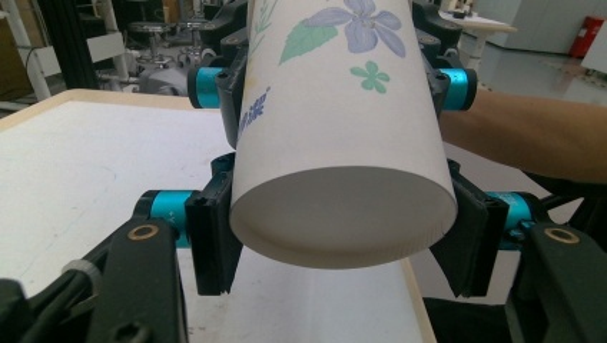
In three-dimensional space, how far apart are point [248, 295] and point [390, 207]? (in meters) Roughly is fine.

About 0.20 meters apart.

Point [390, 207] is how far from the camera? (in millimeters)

Close to 72 millimeters.

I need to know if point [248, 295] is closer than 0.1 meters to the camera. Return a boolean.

false

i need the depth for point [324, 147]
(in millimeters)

Estimated at 64 millimeters.

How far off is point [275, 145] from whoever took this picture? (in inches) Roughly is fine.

I'd estimate 3 inches.

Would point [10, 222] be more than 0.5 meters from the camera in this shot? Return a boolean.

false

